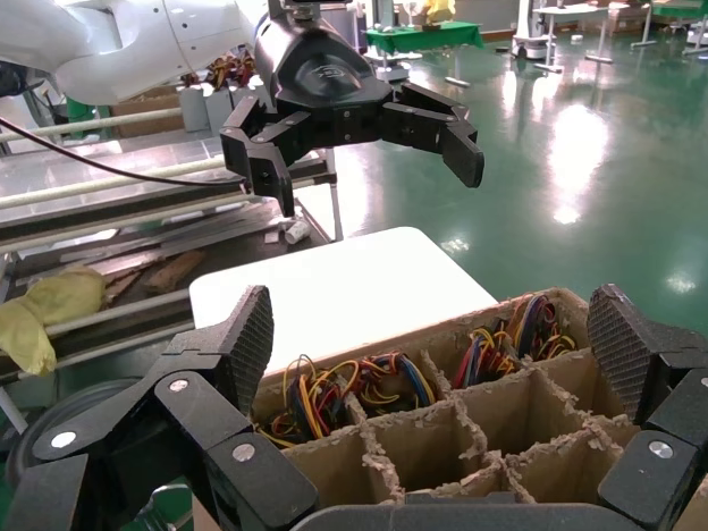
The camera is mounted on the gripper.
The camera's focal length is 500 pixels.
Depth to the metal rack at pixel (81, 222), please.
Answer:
The depth is 136.7 centimeters.
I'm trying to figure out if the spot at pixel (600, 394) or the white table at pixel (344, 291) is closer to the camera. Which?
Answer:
The spot at pixel (600, 394), by the look of it.
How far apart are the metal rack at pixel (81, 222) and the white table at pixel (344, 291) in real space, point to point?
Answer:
I'd say 76.3 centimeters.
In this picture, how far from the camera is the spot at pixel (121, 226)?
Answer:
I'd say 140.0 centimeters.
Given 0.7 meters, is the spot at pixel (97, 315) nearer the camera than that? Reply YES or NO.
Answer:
NO
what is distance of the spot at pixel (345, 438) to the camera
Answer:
About 45.1 centimeters.
